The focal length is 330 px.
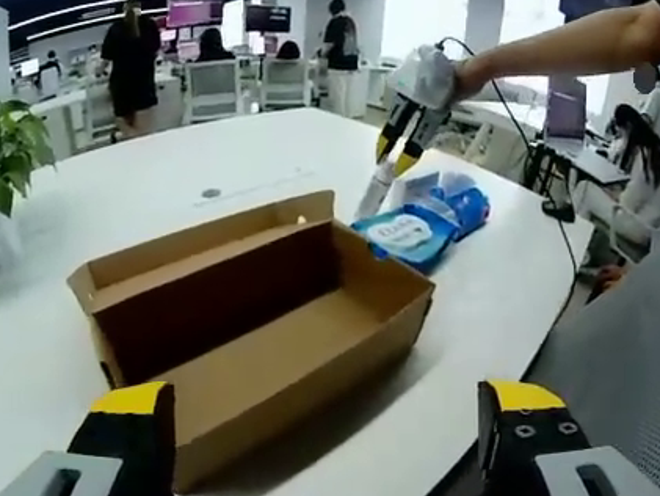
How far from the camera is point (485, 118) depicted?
6.657ft

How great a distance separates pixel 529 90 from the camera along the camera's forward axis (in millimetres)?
3638

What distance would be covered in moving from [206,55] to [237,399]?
2.941 m

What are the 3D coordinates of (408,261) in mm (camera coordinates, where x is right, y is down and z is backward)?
(103, 18, -428)

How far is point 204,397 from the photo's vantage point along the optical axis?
0.279 meters

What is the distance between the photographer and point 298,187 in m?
0.664

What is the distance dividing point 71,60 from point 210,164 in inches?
222.40

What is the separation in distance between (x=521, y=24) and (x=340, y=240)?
516.0 centimetres

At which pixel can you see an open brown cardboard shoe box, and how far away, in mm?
(262, 320), 367 mm

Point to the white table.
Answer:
(3,383)

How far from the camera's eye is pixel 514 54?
0.324 meters

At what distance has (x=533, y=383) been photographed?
30.7 centimetres

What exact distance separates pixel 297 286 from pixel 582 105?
119.0 centimetres

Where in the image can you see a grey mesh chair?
(654, 383)

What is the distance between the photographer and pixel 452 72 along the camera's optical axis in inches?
13.42

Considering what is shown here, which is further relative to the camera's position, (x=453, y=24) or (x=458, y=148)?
(x=453, y=24)

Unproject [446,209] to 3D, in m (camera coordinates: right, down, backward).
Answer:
(0.197, -0.065, -0.536)

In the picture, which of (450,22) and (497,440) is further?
(450,22)

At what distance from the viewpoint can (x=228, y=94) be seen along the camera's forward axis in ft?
7.970

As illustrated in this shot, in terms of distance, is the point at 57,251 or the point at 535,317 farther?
the point at 57,251
